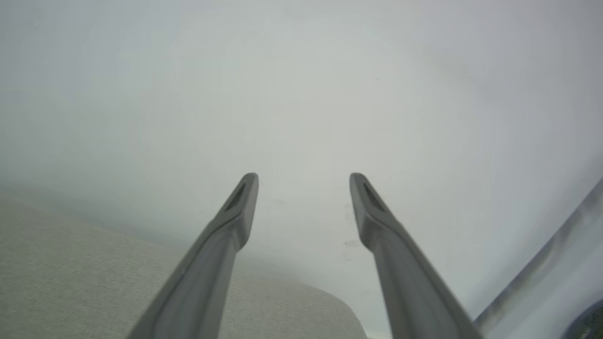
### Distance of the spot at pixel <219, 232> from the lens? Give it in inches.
It's 3.0in away.

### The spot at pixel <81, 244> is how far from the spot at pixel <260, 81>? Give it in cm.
It's about 37.9cm.

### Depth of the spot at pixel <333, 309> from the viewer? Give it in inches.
16.2in.

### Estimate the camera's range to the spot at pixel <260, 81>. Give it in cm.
Roughly 42.9cm.

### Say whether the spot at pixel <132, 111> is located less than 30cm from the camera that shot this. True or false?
false

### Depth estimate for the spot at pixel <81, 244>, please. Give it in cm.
Its depth is about 32.2cm.

